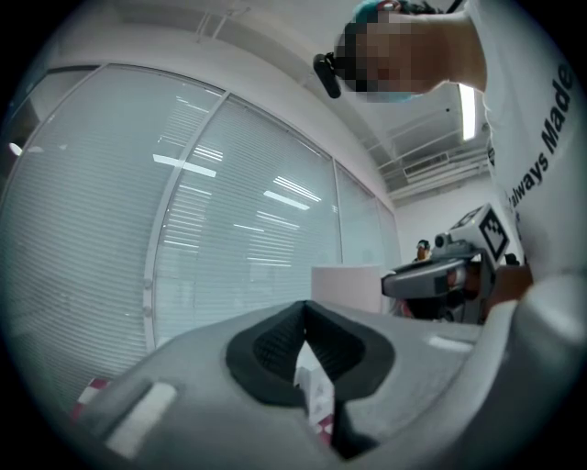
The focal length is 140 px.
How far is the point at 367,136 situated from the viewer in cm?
218.9

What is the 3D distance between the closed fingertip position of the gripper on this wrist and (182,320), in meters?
0.595

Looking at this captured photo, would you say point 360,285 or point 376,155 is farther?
point 376,155

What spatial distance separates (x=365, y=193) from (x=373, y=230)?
0.553 m

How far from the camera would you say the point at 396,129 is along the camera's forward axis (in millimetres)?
1826

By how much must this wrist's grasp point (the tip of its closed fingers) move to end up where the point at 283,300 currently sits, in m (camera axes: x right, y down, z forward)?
(-0.073, 0.309, 0.601)

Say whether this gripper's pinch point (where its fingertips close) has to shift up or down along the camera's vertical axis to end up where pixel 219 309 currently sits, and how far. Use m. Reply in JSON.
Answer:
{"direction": "down", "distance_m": 0.264}

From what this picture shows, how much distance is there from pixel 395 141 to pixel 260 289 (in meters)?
3.287

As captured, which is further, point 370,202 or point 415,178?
point 415,178

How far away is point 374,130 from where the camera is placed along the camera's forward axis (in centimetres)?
191.6

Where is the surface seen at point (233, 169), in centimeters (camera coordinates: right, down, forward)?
(-33.3, -34.7, 66.3)

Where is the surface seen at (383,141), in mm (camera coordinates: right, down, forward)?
(1673, -1761, 2083)

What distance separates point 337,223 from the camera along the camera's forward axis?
3.903 feet

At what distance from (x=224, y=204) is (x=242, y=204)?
0.308 ft

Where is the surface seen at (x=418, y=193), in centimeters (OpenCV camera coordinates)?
(301.1, -100.8, 266.4)

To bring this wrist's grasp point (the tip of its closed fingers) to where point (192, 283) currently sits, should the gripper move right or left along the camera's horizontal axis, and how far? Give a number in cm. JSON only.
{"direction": "left", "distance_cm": 41.6}

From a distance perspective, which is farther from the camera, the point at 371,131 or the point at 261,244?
the point at 371,131

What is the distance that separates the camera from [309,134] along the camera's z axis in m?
1.200

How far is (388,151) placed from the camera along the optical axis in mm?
2256

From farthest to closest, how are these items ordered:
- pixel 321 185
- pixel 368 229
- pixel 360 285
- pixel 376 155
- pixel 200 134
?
pixel 376 155
pixel 368 229
pixel 321 185
pixel 200 134
pixel 360 285

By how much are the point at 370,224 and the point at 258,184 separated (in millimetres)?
1537

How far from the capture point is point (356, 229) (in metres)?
1.415

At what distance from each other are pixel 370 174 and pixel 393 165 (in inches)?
46.87

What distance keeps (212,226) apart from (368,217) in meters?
1.778

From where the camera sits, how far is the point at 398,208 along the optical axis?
296.1 cm

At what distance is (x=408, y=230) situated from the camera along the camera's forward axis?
8.862 feet

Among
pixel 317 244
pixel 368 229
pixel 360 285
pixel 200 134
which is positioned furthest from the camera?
pixel 368 229
